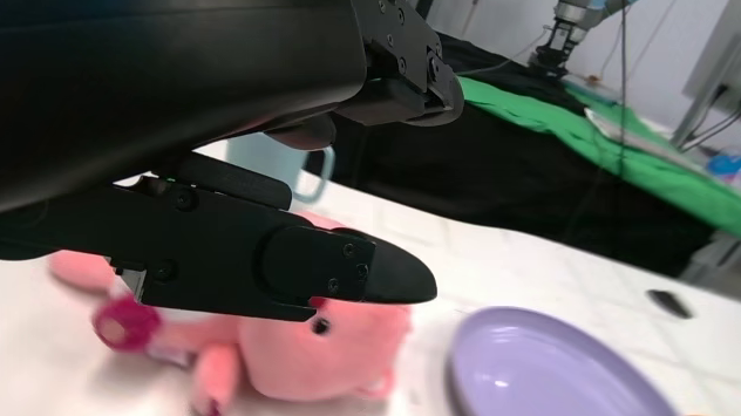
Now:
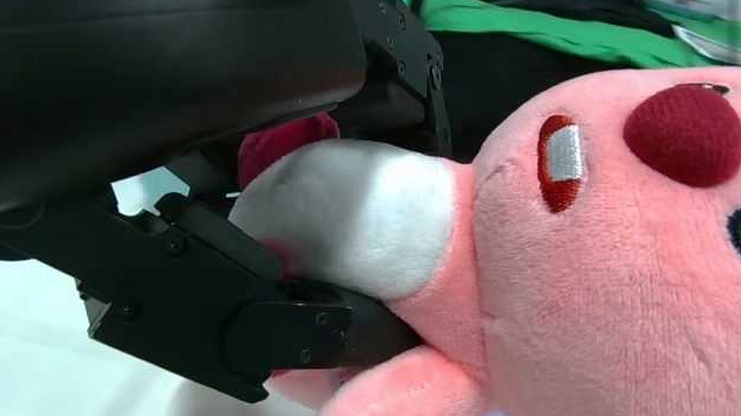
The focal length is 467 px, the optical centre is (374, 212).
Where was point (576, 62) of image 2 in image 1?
[515, 129]
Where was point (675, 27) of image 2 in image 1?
[586, 109]
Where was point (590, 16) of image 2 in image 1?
[525, 93]
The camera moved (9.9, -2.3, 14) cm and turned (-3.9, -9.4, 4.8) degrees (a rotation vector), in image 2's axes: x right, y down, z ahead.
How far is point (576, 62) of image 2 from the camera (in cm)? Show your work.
Same point in image 1: (515, 129)
Lens distortion: small
Without the rotation = (515, 129) rotated by (3.9, 9.4, -4.8) degrees = (597, 73)
Shift in x = 597 - 576 = 21 px
Pixels from centre = 597 - 374 = 223 px
Depth = (focal length * move right - pixels from centre * move ahead) / shift = (467 * 9.9 - 223 * 14) / 21 = (4623.3 - 3122) / 21 = 1501.3 / 21 = 71.5 cm
